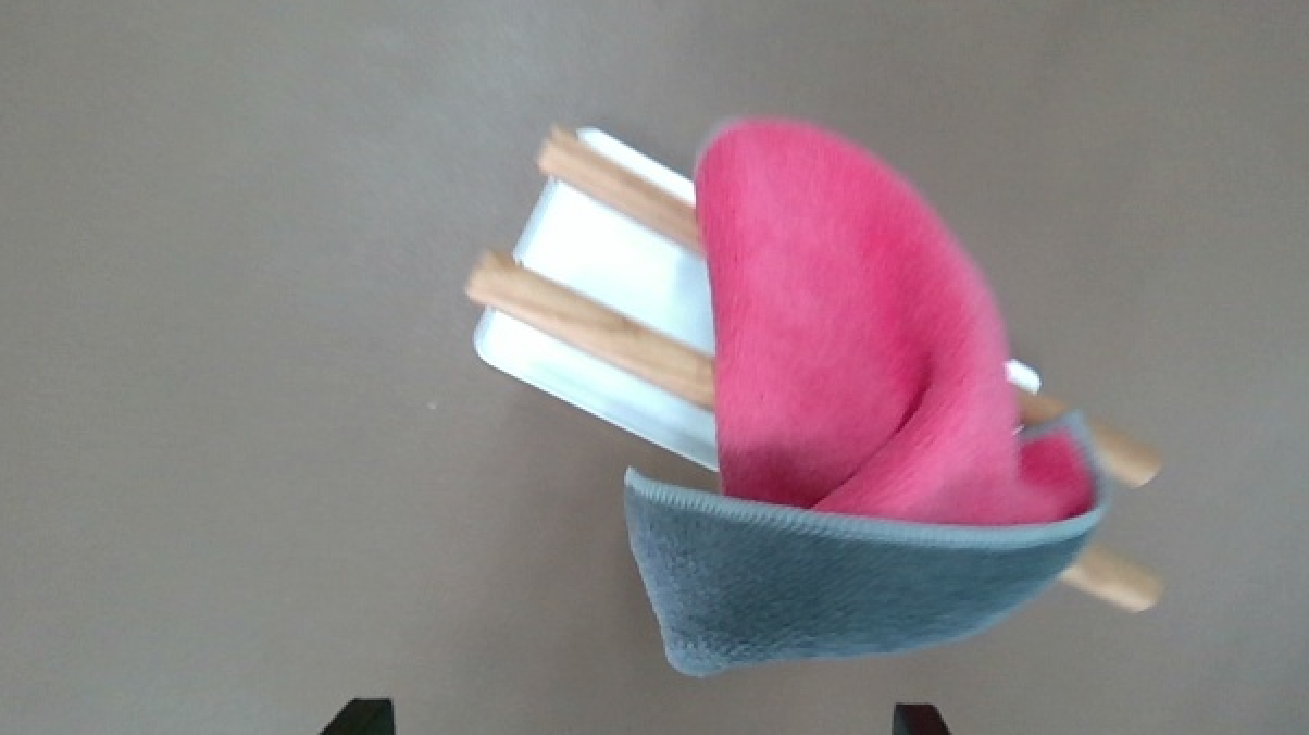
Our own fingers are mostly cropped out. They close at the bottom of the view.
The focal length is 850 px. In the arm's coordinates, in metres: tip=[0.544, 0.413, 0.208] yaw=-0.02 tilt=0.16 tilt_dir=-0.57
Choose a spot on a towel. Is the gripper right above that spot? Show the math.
Towel: pixel (846, 346)
Spot straight below the gripper: (614, 464)
Gap right in the image ≈ 0.065 m
Gap up in the image ≈ 0.062 m
Image right, in the arm's axes = (cos(yaw), sin(yaw)) = (cos(-0.02), sin(-0.02)) = (1.000, -0.020)
Image up, in the arm's axes = (-sin(yaw), cos(yaw)) = (0.020, 1.000)
Move = gap right * image right + gap up * image up = 0.065 * (1.000, -0.020) + 0.062 * (0.020, 1.000) = (0.066, 0.061) m
Goal = tip + move = (0.544, 0.413) + (0.066, 0.061) = (0.610, 0.474) m
Distance to move = sqrt(0.066^2 + 0.061^2) = 0.090 m
Lined up (within 0.02 m)? 0.090 >= 0.02, so no
